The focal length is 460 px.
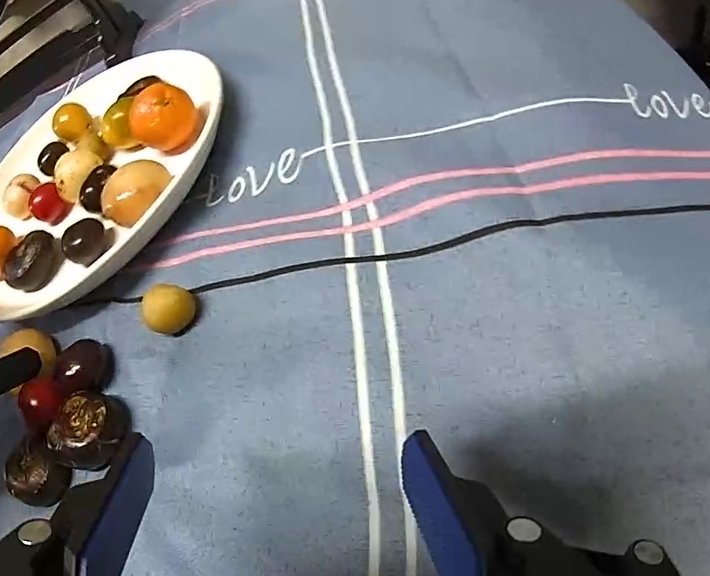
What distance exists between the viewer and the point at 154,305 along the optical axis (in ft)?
0.685

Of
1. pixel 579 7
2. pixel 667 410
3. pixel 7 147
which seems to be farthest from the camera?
pixel 7 147

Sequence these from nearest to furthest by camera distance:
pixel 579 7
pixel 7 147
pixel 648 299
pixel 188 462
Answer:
pixel 648 299, pixel 188 462, pixel 579 7, pixel 7 147

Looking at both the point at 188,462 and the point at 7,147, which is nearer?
the point at 188,462

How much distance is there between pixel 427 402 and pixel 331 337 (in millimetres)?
50

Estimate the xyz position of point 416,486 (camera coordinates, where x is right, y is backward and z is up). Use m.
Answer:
(0.016, -0.105, -0.048)

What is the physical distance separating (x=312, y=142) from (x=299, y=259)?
0.255 feet

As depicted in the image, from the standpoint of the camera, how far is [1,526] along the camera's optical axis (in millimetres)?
184

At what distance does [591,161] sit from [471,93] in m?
0.078

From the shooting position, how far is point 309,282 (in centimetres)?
20.9

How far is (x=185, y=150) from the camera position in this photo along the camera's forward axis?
28.6 cm

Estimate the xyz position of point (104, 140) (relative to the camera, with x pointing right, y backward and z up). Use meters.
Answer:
(-0.180, -0.292, 0.113)

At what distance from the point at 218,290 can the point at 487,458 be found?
0.488 ft

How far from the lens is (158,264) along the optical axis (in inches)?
9.66

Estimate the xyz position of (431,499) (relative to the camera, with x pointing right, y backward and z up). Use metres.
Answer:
(0.018, -0.094, -0.046)

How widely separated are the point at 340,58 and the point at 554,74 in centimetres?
13.8

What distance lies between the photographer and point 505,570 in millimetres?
69

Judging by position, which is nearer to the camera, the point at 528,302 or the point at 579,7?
the point at 528,302

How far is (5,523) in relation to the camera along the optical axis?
0.606 feet

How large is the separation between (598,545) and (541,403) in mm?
57

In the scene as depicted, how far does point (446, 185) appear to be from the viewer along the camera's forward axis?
0.210 m

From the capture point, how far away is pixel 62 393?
202mm

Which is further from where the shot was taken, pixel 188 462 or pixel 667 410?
pixel 188 462
